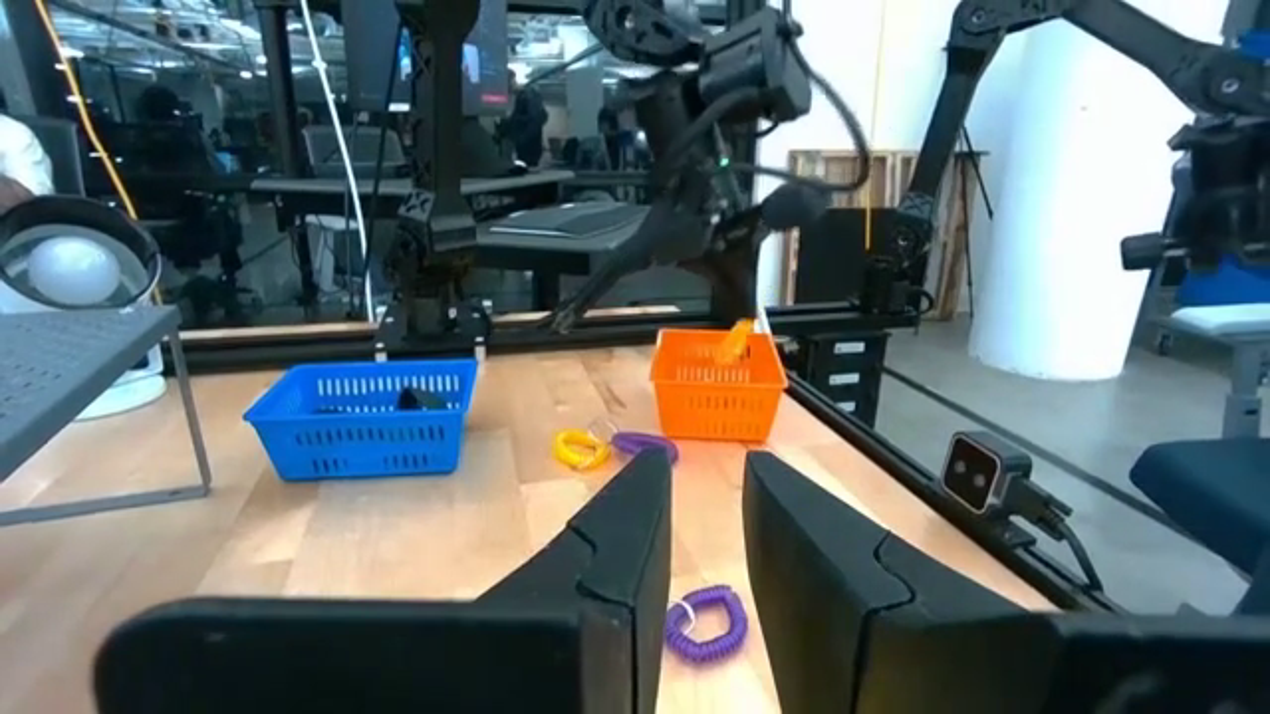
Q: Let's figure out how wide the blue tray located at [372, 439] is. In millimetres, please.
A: My estimate is 142mm.
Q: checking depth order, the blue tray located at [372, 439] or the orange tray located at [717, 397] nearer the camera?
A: The blue tray is closest.
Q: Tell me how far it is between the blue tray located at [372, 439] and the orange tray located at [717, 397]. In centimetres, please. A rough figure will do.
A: It comes to 26cm.
